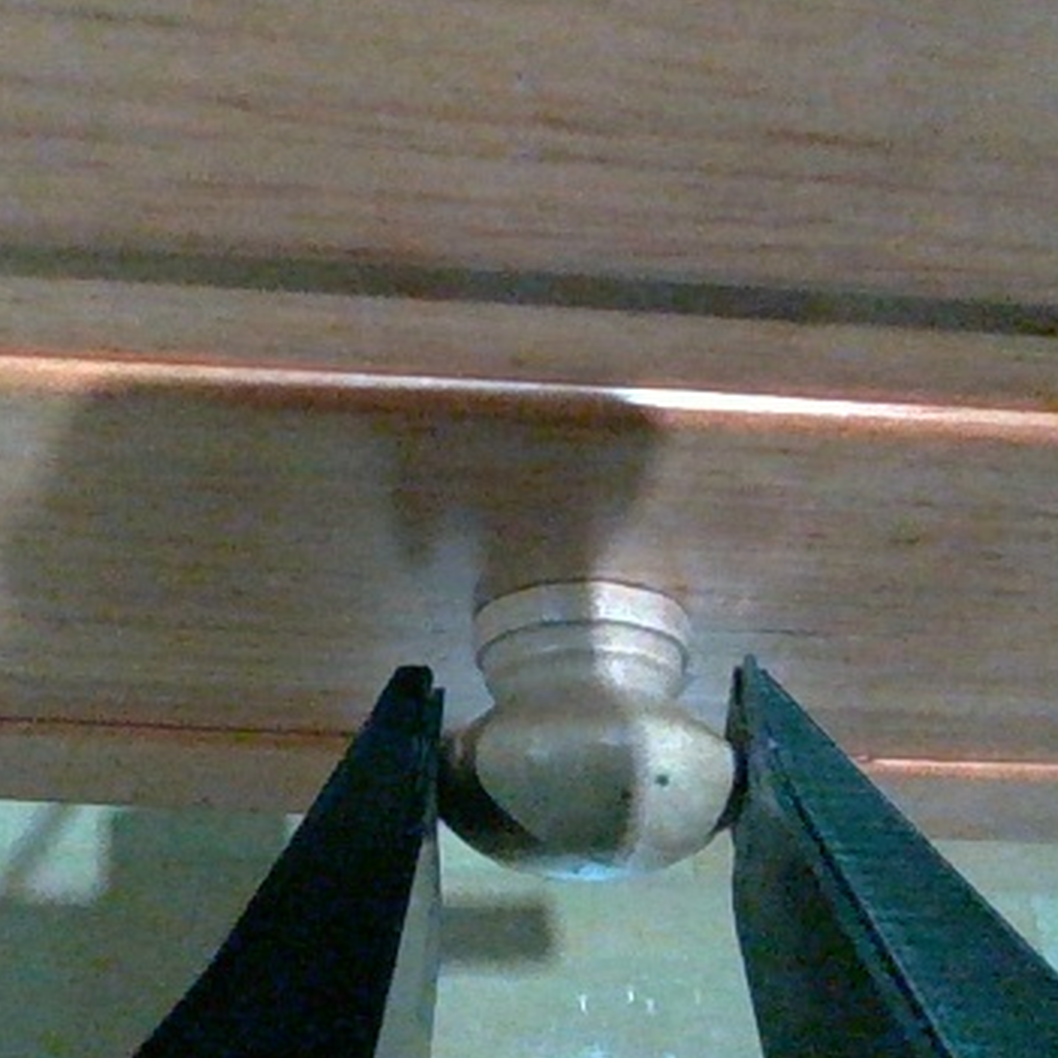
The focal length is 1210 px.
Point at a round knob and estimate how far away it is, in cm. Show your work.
Position in the image: (586, 776)
Endpoints: (584, 879), (602, 575)
Size in the image = sqrt((602 - 584)**2 + (879 - 575)**2) = 305 px
Actual size ~ 2.3 cm
Depth = focal length * actual size / size in the image = 1210 * 2.3 / 305 = 9.1 cm
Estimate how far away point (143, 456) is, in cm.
8.1
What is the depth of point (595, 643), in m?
0.093
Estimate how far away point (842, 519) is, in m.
0.088
